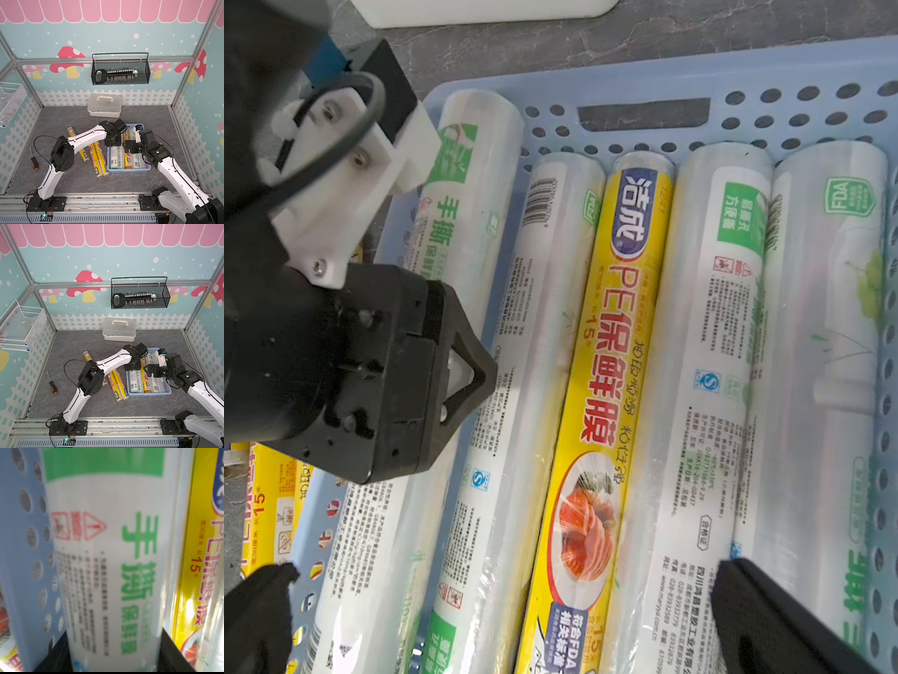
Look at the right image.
How far left/right must the TCP travel to sit in line with the white-and-green roll at (465, 210) (centimetres)?
Answer: 2.0 cm to the left
Distance from the jaw tips to the white-and-green roll at (465, 210) along the approach axis?
A. 17.6 cm
B. 31.4 cm
Answer: A
In the eye-in-hand camera, how far vertically is the white-and-green roll at (465, 210) from the gripper's approach line?
A. 4.7 cm up
B. 4.7 cm down
Answer: A
